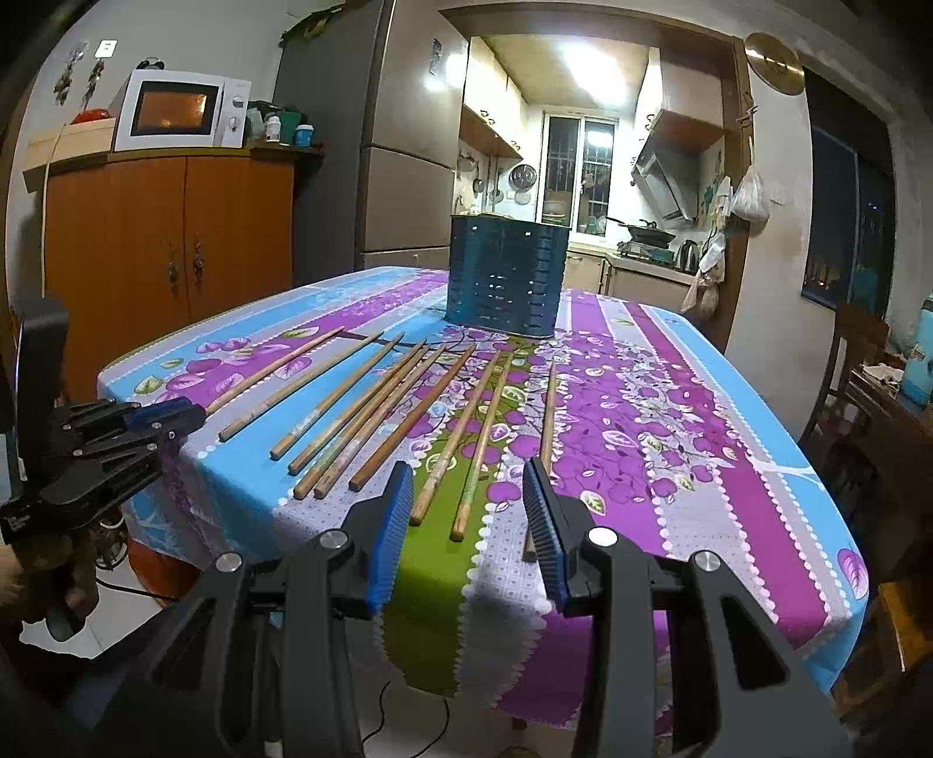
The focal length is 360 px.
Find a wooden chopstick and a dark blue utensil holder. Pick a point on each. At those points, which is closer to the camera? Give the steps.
Wooden chopstick: pixel (377, 459), depth ≈ 19.6 cm
Dark blue utensil holder: pixel (507, 264), depth ≈ 40.4 cm
Depths: 19.6 < 40.4
Closer: wooden chopstick
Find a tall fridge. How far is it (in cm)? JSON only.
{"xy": [390, 146], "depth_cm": 94.4}
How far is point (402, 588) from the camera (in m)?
0.14
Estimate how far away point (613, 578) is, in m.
0.06
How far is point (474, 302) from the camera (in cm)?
43.9
